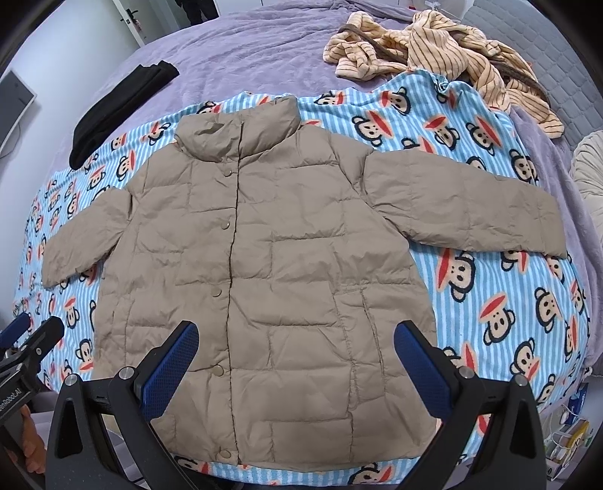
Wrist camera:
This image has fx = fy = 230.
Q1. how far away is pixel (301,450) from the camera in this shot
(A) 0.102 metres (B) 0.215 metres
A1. (B) 0.215 metres

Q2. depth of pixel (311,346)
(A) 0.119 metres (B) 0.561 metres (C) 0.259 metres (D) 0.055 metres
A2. (C) 0.259 metres

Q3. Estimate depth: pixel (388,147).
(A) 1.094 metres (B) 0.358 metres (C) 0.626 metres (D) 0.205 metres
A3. (B) 0.358 metres

